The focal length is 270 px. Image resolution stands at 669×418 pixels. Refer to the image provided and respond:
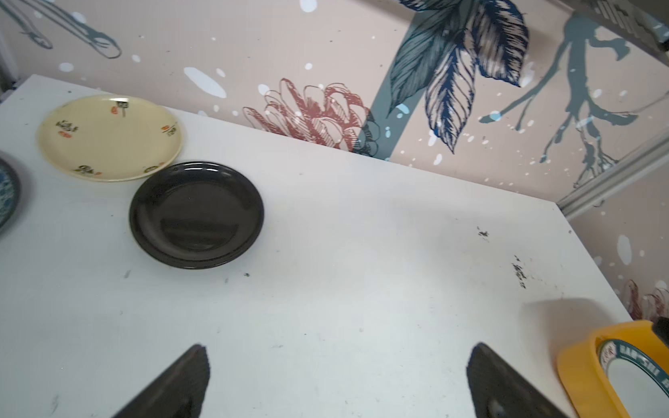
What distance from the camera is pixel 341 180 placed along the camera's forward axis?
48.6 centimetres

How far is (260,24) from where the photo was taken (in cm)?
38.1

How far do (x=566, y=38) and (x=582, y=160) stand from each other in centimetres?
33.9

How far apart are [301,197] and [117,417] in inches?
14.64

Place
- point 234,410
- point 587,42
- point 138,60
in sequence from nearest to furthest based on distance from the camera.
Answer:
point 234,410, point 138,60, point 587,42

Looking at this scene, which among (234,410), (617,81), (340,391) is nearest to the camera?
(234,410)

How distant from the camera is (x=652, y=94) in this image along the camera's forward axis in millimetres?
516

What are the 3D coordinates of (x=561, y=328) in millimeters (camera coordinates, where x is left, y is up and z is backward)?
(-402, -196, -478)

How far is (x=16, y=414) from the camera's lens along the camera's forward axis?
21.5cm

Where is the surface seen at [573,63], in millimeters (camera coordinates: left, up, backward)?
(-418, 239, -463)

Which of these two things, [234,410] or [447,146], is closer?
[234,410]

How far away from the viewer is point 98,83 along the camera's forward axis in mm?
413

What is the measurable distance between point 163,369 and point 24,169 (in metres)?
0.272

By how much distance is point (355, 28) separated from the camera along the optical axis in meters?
0.396

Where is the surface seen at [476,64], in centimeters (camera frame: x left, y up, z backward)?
(-24.3, 23.0, -45.3)

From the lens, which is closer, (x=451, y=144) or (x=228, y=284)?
(x=228, y=284)

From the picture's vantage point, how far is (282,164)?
0.457 metres

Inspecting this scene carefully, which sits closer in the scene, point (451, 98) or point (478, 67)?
point (478, 67)

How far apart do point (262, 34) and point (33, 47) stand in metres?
0.312

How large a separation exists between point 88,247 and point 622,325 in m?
0.737

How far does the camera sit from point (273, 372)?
28.9 centimetres

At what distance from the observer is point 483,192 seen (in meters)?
0.638

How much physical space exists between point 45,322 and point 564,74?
2.568 feet
